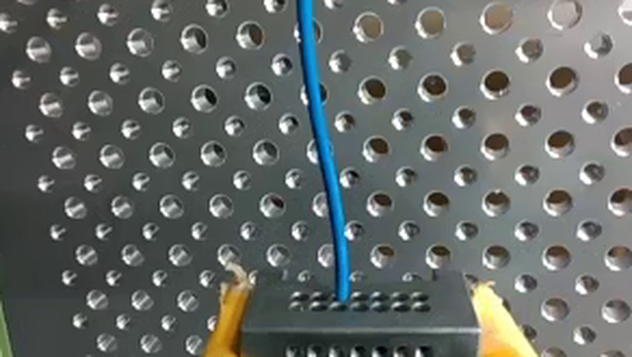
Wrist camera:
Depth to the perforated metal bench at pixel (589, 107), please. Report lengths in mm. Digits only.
206

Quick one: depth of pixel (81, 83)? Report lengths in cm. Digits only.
24.3

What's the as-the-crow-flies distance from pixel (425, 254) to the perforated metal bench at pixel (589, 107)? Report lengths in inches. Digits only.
2.9

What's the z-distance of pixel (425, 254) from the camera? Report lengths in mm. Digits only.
231

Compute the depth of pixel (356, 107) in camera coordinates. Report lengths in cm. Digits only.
22.1

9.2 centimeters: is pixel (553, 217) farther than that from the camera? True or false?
True

